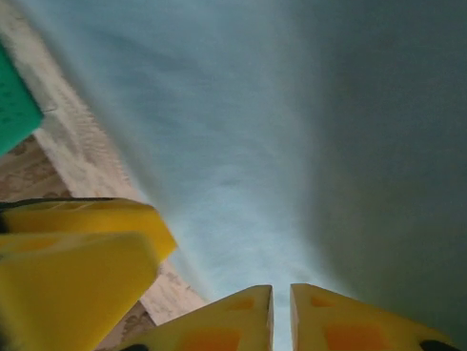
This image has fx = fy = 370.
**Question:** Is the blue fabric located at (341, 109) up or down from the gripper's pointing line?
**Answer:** up

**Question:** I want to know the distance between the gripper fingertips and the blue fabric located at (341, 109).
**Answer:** 51 mm

